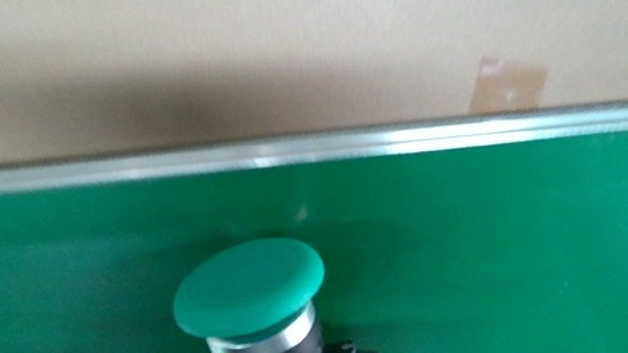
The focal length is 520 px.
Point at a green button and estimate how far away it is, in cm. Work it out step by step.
Pixel: (255, 284)
Edges: (176, 317), (321, 259)
Size in pixels = √((321 - 176)² + (317 - 259)²) = 156 px
True size ≈ 3.9 cm
Distance from the camera = focal length × true size / size in pixels = 520 × 3.9 / 156 = 13.0 cm
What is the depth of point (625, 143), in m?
0.16
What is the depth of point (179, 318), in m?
0.12
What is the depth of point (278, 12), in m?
0.20
